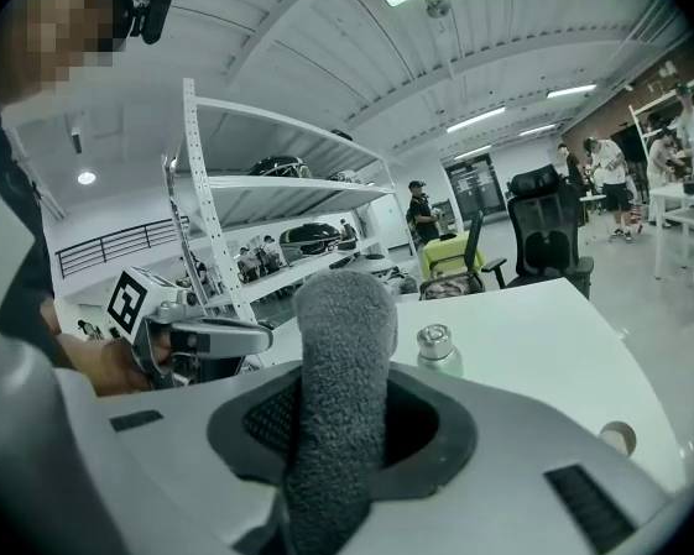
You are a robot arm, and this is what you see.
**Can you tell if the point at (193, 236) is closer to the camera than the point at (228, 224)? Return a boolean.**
True

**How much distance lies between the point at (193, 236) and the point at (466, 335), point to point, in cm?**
138.2 cm.

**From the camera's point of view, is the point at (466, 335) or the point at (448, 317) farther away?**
The point at (448, 317).

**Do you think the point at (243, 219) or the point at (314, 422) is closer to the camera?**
The point at (314, 422).

